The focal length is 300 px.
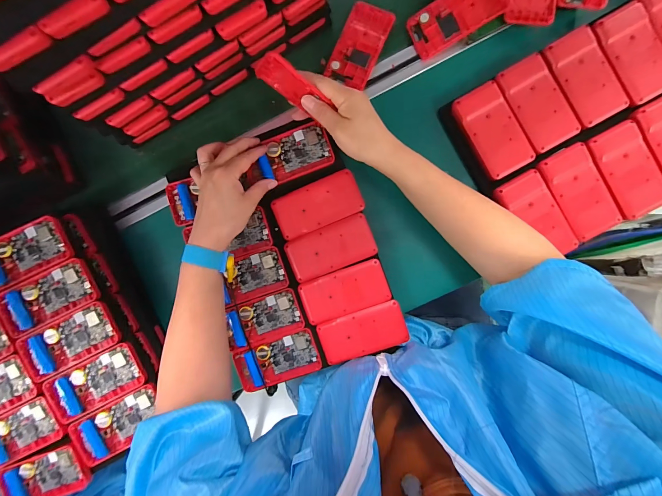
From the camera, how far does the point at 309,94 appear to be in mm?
348

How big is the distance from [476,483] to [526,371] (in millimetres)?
103

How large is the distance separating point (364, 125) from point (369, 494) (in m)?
0.34

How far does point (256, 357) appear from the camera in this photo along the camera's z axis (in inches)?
16.96

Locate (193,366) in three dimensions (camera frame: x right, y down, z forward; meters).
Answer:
(-0.153, 0.132, 0.334)

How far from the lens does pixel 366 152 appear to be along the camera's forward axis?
350mm

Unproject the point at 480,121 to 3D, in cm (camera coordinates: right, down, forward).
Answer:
(19.7, -16.7, 39.9)

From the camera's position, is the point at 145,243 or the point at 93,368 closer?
the point at 93,368

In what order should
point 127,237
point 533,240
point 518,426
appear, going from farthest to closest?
point 127,237, point 533,240, point 518,426

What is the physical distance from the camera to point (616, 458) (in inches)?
7.13

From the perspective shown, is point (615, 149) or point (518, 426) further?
point (615, 149)

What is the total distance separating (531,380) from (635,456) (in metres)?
0.07

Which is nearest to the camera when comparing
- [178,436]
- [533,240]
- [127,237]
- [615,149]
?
[178,436]

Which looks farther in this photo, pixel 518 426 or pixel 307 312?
pixel 307 312

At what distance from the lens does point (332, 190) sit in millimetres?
417

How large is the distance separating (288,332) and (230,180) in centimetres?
22.5

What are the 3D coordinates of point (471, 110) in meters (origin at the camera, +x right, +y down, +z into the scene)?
(0.186, -0.182, 0.398)

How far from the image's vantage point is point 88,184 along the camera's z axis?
0.48m

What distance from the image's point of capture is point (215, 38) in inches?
14.06

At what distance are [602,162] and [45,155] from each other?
30.30 inches

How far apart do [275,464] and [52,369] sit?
0.33m

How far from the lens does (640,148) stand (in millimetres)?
387

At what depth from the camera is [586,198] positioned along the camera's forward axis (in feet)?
1.30
